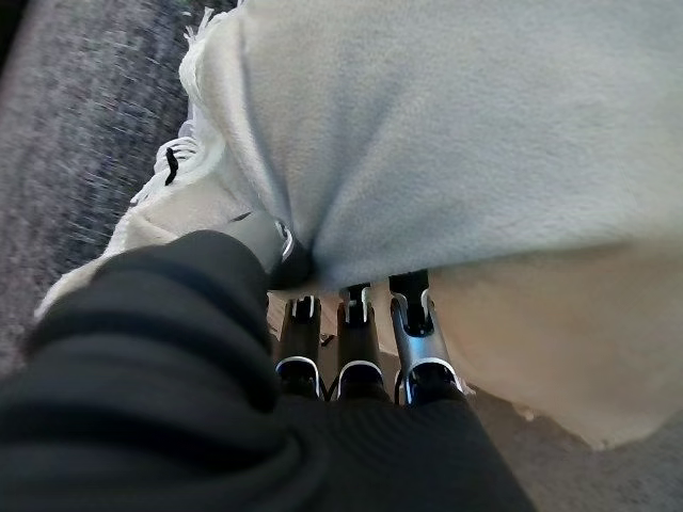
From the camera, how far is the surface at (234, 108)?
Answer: About 4.5 in
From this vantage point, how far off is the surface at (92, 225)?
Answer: About 6.5 in
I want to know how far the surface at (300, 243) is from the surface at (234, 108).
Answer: About 2.0 in
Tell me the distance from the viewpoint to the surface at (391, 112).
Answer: About 3.9 in
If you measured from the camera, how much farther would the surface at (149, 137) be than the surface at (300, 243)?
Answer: About 2.1 in
